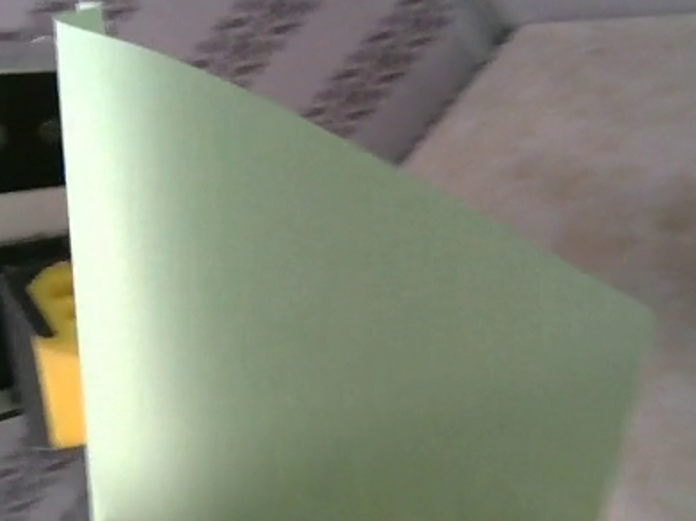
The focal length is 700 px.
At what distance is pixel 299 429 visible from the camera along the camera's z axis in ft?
0.28

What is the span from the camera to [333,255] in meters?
0.08

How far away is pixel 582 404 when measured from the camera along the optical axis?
9.6 cm

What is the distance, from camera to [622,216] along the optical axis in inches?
20.89

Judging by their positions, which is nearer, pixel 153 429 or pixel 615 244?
pixel 153 429

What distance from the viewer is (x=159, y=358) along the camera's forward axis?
0.267 feet

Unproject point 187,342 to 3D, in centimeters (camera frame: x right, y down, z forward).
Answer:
(-1.9, 1.0, 8.1)

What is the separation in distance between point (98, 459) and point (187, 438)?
15 mm

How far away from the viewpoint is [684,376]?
16.33 inches

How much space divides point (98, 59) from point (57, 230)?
17.5cm

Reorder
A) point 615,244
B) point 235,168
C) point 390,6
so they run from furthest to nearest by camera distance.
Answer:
1. point 390,6
2. point 615,244
3. point 235,168

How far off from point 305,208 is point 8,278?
6.34 inches

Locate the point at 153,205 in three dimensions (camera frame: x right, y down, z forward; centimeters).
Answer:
(-2.2, -0.6, 7.9)

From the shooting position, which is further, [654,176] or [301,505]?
[654,176]

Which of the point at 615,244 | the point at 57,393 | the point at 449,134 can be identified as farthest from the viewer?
the point at 449,134

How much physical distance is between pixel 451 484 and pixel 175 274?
0.04 meters

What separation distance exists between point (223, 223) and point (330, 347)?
20mm

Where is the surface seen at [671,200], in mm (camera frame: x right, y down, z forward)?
(230, -42, 509)

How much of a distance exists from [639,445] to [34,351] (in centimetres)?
34.3

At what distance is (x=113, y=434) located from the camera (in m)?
0.09

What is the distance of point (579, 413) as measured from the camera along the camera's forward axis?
3.77 inches

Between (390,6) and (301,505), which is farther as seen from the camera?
(390,6)

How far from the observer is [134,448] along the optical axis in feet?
0.28
